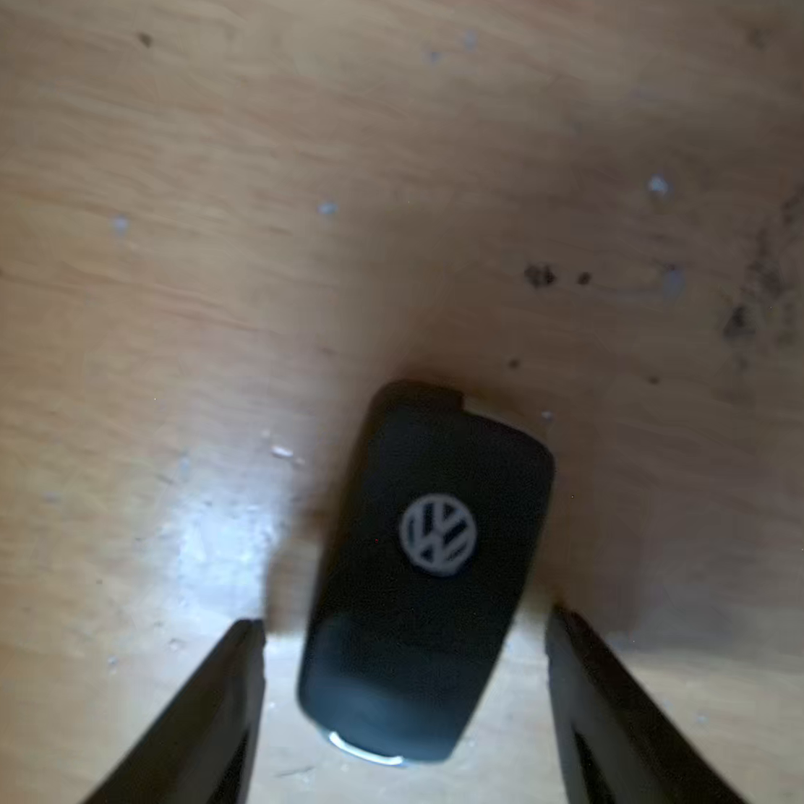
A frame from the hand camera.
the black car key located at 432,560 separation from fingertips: 2.9 cm
